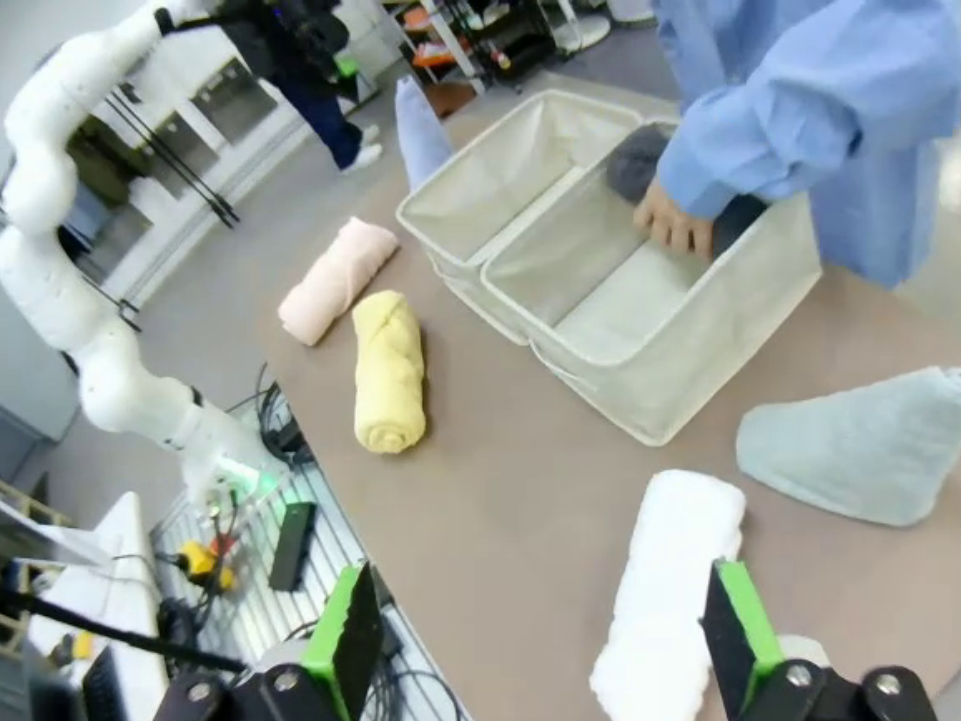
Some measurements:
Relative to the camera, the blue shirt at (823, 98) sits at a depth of 37.9 cm.
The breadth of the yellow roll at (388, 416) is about 8.2 cm.
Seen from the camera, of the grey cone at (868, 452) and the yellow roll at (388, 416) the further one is the yellow roll.
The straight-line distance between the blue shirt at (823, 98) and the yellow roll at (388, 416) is 53.4 cm.
